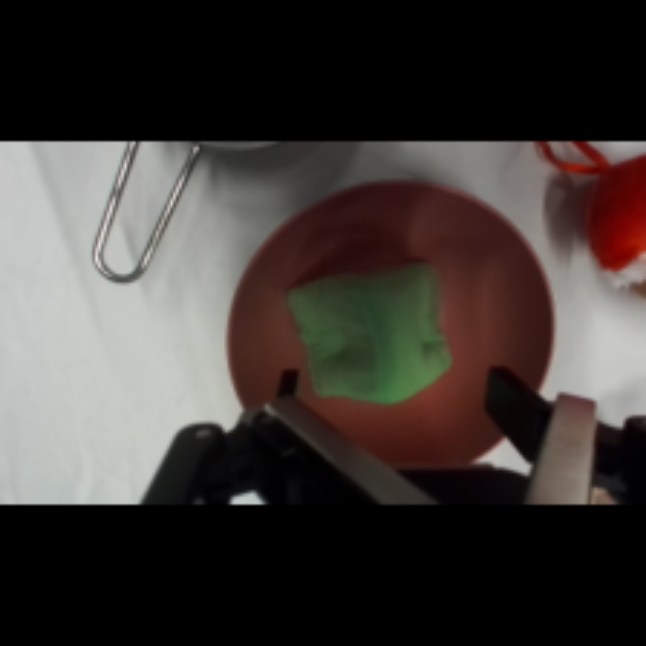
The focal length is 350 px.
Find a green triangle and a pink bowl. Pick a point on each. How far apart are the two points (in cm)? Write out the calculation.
Green triangle: at (373, 335), depth ≈ 20.5 cm
Pink bowl: at (497, 266), depth ≈ 19.5 cm
Gap across the image ≈ 7.9 cm
Depth gap = 20.5 − 19.5 = 1.0 cm
Total distance = √(gap across the image² + depth gap²) = √(7.9² + 1.0²) = 8.0 cm
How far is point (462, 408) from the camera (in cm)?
22.4
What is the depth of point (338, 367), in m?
0.216
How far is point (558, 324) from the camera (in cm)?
24.8
